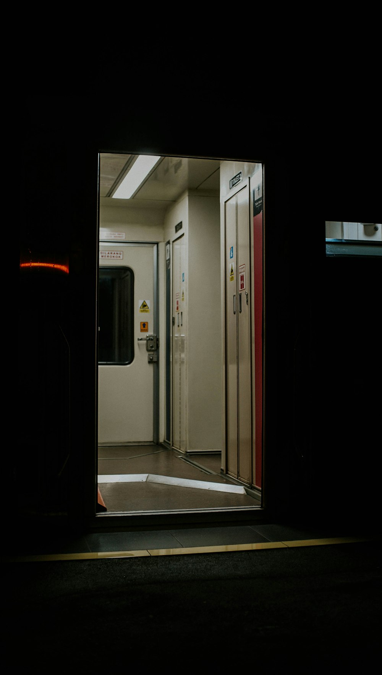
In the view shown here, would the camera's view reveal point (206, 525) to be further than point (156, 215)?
No

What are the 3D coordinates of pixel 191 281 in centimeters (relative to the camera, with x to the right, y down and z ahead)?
(0, -62, 685)

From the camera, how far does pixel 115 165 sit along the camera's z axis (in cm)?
620

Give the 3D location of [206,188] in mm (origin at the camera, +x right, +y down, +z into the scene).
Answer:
(175, -1653, 6836)

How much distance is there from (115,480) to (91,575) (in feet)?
7.71

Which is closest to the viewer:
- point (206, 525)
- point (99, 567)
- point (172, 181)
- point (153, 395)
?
point (99, 567)

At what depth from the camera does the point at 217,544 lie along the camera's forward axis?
12.0ft

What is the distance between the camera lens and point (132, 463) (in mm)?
6320

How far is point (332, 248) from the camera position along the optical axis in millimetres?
4297

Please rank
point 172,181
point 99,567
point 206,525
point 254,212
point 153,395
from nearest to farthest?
point 99,567
point 206,525
point 254,212
point 172,181
point 153,395

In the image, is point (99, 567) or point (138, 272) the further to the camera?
point (138, 272)

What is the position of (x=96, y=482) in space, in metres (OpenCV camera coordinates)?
(-0.59, 0.91, 3.87)

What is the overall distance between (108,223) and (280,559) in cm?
541

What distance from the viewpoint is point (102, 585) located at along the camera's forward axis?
299 cm

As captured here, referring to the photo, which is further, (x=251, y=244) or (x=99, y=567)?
(x=251, y=244)

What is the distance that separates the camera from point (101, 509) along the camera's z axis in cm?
405

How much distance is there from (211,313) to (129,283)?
1533 millimetres

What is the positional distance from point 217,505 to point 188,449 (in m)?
2.18

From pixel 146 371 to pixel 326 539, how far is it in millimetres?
4392

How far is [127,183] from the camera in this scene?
6797 millimetres

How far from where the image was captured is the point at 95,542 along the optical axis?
3.66 metres

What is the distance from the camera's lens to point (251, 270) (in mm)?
5105

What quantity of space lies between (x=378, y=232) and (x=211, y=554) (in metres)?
2.51
